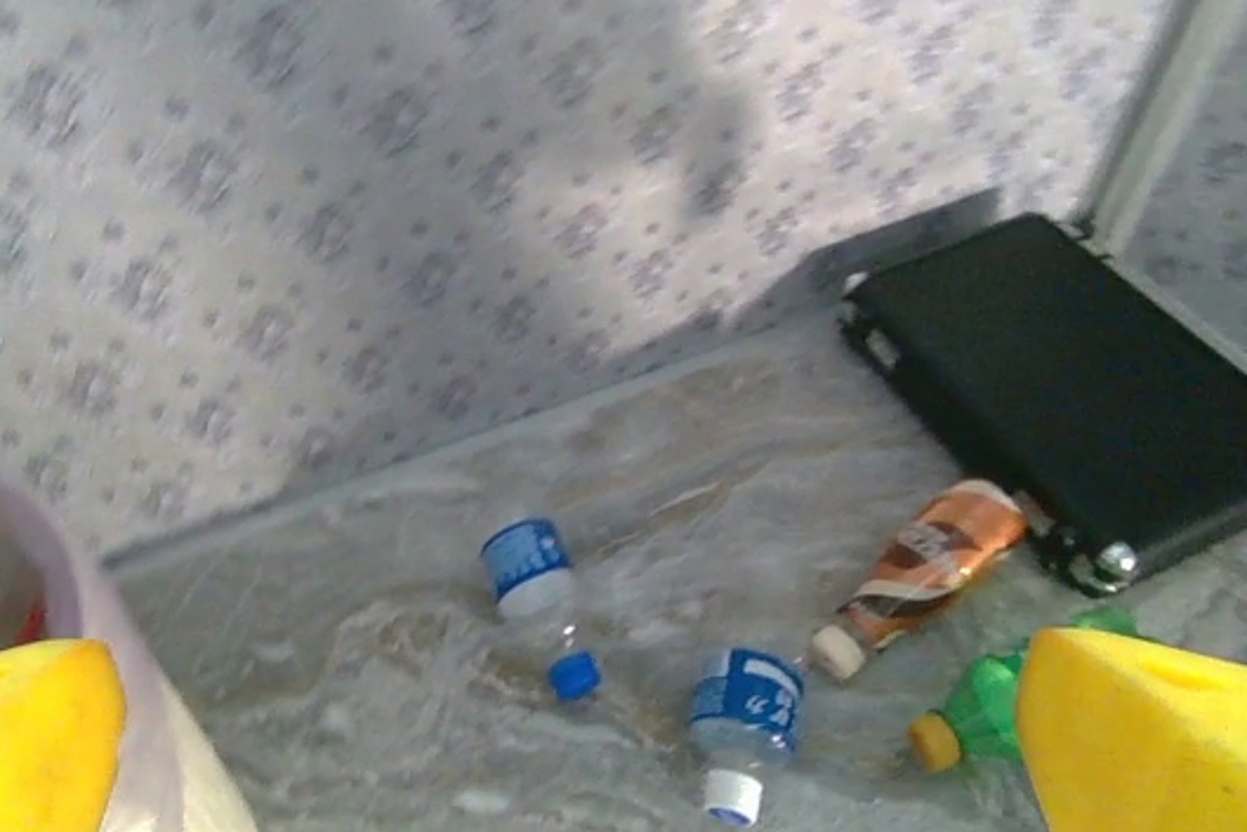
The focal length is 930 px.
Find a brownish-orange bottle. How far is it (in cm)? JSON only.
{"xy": [934, 566], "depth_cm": 59.5}
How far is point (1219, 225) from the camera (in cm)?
81.4
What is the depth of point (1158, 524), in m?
0.594
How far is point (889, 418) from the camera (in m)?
0.747
